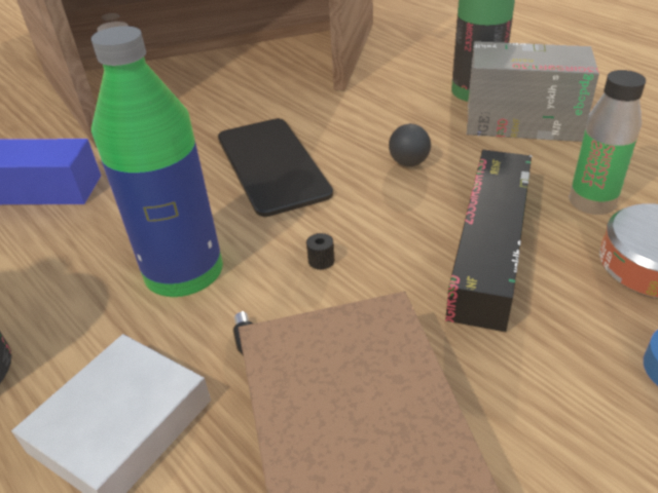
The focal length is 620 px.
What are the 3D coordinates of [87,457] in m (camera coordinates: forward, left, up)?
(0.372, 0.140, -0.123)

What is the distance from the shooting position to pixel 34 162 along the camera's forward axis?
585mm

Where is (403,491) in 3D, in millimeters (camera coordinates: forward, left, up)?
(320, -39, -127)

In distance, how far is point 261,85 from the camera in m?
0.779

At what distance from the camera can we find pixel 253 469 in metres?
0.387

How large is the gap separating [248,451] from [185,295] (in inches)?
6.10

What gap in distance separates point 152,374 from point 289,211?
0.718 feet

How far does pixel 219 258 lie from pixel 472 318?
0.691ft

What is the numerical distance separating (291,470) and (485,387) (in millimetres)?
157

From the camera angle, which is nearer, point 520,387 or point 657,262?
point 520,387

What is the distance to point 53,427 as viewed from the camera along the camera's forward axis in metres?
0.389

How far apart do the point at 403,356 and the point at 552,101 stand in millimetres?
369

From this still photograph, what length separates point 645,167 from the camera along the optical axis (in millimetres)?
606

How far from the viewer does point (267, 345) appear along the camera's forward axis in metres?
0.400

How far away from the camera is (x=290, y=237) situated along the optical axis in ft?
1.818

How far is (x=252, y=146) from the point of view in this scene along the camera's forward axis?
2.156ft

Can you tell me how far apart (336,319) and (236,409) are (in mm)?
91

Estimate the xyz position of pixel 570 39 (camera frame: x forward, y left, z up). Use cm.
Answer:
(84.3, -33.3, 28.6)

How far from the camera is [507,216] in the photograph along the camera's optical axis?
500 mm
